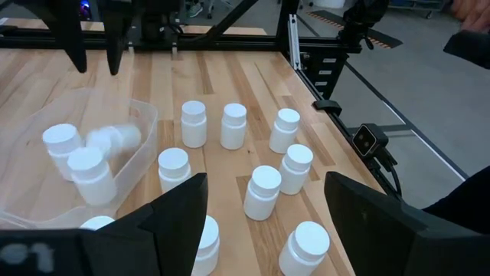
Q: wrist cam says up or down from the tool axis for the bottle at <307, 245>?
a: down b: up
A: a
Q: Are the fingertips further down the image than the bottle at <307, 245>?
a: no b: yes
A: a
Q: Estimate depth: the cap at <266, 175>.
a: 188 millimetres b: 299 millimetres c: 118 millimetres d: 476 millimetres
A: b
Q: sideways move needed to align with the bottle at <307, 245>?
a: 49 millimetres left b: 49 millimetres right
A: b
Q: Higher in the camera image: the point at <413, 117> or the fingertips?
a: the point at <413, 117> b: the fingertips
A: a
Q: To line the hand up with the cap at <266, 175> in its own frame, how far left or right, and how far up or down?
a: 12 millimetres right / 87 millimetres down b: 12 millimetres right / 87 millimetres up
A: a
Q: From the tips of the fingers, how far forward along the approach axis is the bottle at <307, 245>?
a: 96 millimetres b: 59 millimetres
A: a
